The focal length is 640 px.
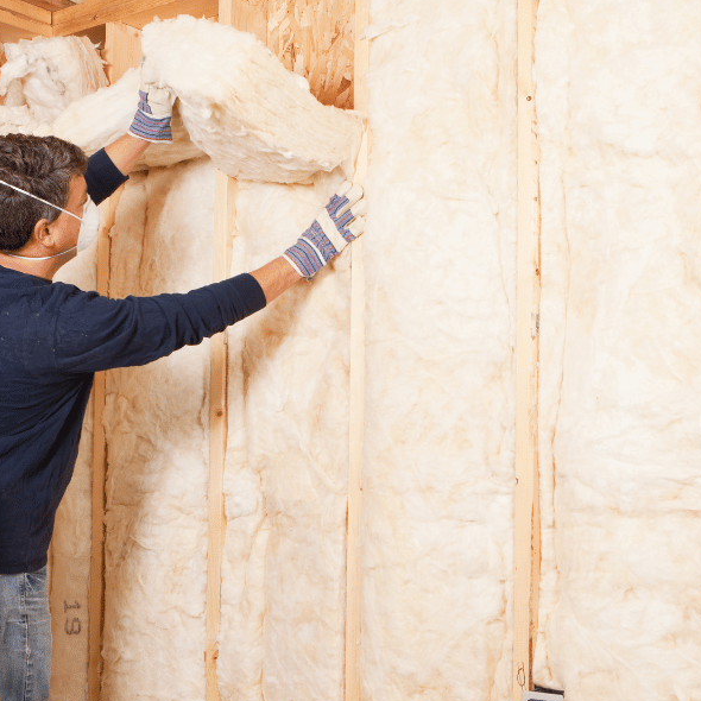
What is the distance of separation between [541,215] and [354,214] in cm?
48

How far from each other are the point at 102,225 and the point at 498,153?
1.33m

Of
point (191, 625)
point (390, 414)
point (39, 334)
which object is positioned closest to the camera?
point (39, 334)

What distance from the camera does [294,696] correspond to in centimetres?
186

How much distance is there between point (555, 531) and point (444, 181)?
91cm

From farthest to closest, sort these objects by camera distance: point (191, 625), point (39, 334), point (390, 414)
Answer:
point (191, 625) > point (390, 414) > point (39, 334)

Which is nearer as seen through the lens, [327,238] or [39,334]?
[39,334]

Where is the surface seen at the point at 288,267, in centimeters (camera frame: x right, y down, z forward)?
(-16, -21, 166)

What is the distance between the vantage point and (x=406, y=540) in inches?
64.6

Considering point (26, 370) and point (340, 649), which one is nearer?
point (26, 370)

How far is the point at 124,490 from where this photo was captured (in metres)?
2.13

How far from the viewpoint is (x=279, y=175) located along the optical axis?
1813mm

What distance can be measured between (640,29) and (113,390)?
1.85 meters

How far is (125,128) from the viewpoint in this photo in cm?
183

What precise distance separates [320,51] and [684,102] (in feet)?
3.62

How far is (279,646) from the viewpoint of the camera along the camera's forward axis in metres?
1.91

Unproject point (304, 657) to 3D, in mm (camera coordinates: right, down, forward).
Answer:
(-131, 878, 1835)

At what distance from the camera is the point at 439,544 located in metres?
1.61

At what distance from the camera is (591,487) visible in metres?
1.47

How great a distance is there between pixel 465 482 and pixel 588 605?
387mm

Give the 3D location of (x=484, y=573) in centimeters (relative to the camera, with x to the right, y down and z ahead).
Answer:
(33, 55, 159)

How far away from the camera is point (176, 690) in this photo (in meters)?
2.06

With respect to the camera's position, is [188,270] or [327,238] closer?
[327,238]
